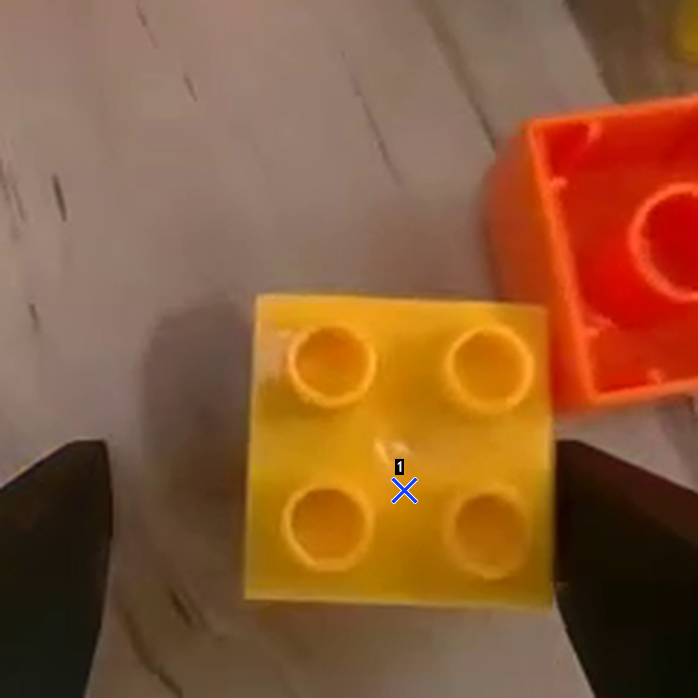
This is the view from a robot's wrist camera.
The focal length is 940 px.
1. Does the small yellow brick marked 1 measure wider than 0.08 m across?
no
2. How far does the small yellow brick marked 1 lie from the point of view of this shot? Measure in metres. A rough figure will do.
around 0.10 m
